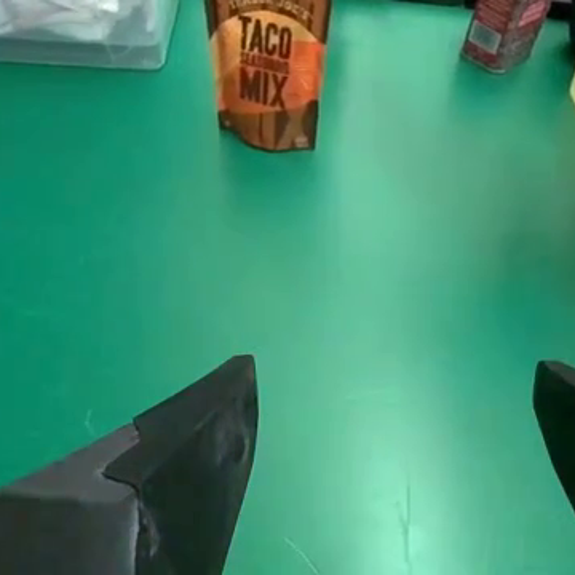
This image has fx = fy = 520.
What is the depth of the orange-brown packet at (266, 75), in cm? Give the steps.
True size ≈ 7.3 cm
Endpoints: (214, 75), (323, 75)
Size in pixels = 323 - 214 = 109 px
Depth = focal length × true size / size in pixels = 520 × 7.3 / 109 = 34.8 cm
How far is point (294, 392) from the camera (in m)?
0.273
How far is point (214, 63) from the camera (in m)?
0.339
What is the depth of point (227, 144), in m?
0.374
